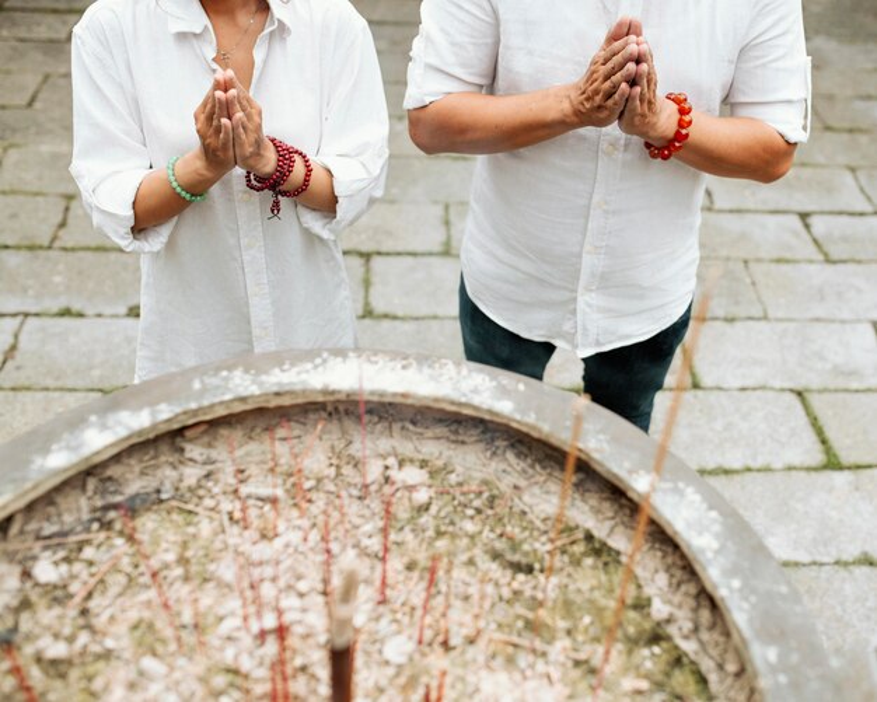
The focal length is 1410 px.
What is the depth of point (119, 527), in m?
1.646
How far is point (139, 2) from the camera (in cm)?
180.9
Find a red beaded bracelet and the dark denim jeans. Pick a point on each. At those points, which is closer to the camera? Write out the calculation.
Red beaded bracelet: at (282, 175), depth ≈ 184.6 cm
Dark denim jeans: at (603, 369), depth ≈ 214.4 cm
Compare the depths: 184.6 < 214.4
Answer: red beaded bracelet
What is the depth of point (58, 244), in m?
3.210
